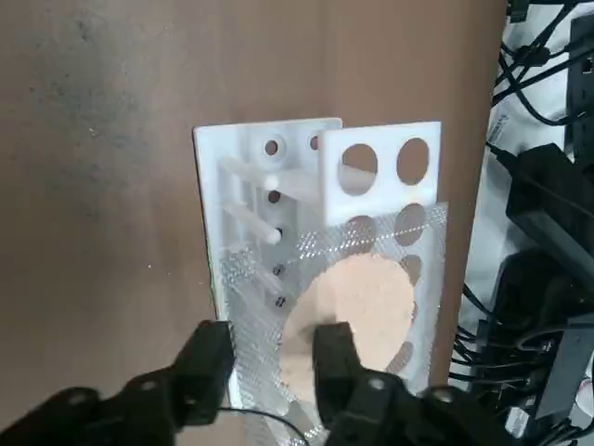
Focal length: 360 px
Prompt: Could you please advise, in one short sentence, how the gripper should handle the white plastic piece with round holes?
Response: Please grip it gently by an edge and keep it level so that it doesn't tip.

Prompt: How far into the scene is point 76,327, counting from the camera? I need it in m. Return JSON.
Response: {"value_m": 0.215}

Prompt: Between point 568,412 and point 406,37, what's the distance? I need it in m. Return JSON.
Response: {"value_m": 0.538}

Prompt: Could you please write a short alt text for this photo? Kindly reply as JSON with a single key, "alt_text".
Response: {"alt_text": "A black gripper reaches over a white plastic rack partly covered by a clear textured sheet with a peach-coloured round patch, on a brown surface."}

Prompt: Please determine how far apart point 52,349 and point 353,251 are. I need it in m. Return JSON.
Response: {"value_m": 0.189}

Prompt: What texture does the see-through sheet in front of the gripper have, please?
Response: A fine, bumpy, mesh-like texture

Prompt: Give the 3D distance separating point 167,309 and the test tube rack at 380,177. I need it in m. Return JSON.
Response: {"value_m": 0.165}

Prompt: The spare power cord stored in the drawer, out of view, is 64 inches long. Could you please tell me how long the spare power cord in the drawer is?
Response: 64 inches

